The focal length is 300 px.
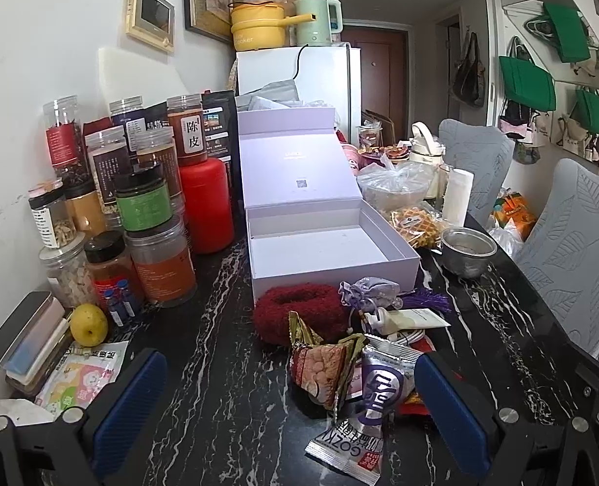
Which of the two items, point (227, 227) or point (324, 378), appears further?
point (227, 227)

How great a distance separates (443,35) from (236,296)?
3.547 metres

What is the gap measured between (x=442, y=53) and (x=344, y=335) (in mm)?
3468

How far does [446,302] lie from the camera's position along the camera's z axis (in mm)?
363

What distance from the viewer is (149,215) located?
33.3cm

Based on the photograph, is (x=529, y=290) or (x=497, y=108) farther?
(x=497, y=108)

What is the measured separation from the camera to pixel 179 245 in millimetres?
366

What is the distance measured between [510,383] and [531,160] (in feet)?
7.240

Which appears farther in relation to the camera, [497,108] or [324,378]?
[497,108]

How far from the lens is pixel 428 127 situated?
3196 mm

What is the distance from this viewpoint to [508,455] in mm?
44

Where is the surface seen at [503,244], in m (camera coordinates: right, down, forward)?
(1.301, -0.010, 1.596)

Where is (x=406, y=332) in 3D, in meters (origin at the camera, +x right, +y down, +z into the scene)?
(0.119, 0.097, 0.306)

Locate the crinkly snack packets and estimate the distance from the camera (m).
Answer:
(338, 373), 0.235 m

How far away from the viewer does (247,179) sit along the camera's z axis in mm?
562

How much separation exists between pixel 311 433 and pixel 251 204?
395 millimetres

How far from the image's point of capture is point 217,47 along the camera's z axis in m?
1.017

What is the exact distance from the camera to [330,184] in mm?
568
